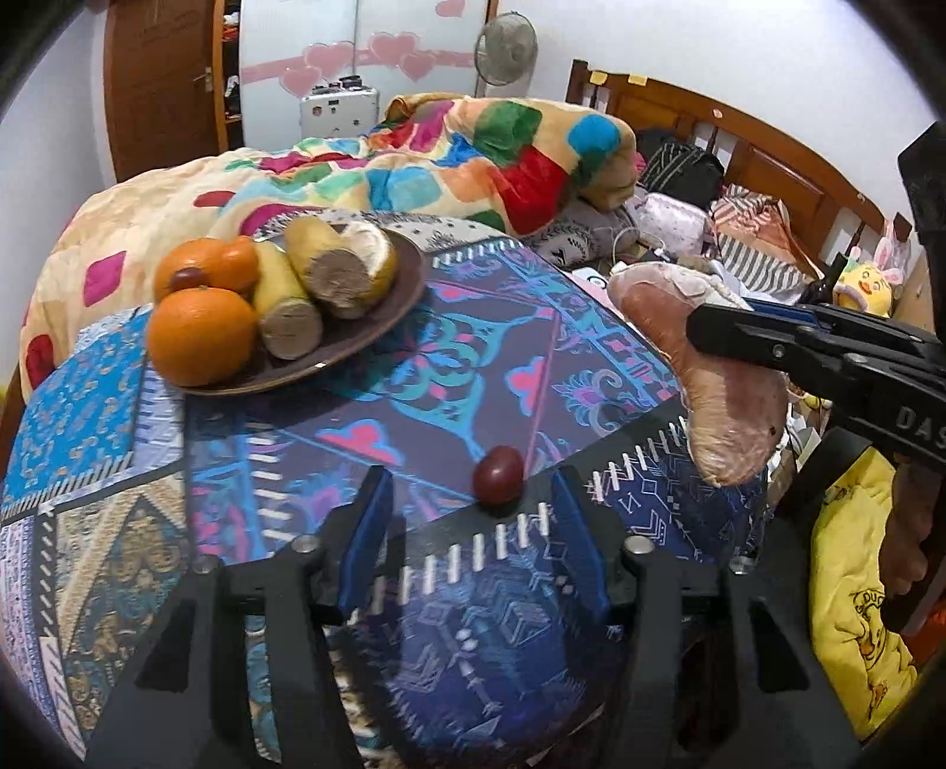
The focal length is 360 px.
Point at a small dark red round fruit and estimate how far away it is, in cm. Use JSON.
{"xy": [498, 465], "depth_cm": 13.7}
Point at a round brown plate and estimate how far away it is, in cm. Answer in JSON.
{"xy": [379, 330], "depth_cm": 17.6}
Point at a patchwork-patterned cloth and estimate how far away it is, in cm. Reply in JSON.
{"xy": [461, 379], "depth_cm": 18.9}
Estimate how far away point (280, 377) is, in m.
0.16
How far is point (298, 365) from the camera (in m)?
0.17
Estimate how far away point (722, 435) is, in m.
0.11
